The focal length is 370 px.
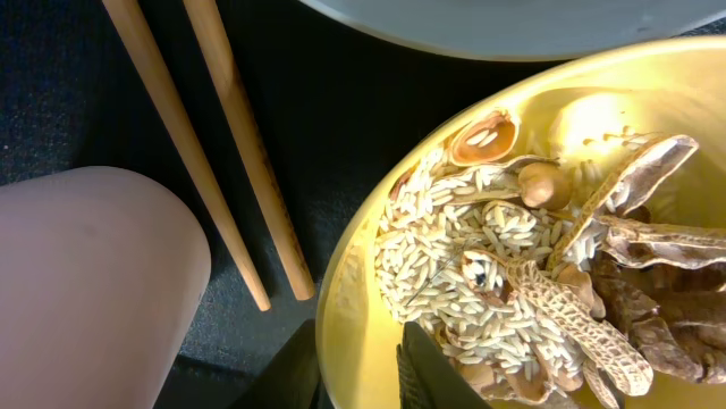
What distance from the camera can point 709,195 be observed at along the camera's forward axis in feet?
0.316

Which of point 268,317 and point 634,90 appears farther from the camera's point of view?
point 268,317

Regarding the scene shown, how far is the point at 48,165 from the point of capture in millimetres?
118

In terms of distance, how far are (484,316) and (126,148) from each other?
0.396 feet

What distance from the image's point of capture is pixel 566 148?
0.095 metres

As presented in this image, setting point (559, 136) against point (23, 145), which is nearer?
point (559, 136)

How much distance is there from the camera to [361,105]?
0.341ft

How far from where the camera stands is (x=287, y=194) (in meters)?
0.117

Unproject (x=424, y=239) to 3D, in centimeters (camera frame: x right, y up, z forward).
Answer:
(1.9, -1.0, 10.6)

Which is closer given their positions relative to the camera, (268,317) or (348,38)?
(348,38)

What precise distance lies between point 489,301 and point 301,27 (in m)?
0.092

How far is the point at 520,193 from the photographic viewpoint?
0.101 metres

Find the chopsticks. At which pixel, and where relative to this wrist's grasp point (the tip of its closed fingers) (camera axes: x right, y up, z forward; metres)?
(248, 138), offset (-0.032, 0.054, 0.011)

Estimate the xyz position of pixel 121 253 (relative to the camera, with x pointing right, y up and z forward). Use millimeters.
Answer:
(-55, -12, 84)

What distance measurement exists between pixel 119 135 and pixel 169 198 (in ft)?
0.082

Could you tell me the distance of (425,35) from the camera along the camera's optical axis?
3.24 inches

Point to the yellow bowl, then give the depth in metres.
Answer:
[567,125], 0.092 metres

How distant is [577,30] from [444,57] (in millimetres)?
31

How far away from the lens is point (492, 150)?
0.309 feet
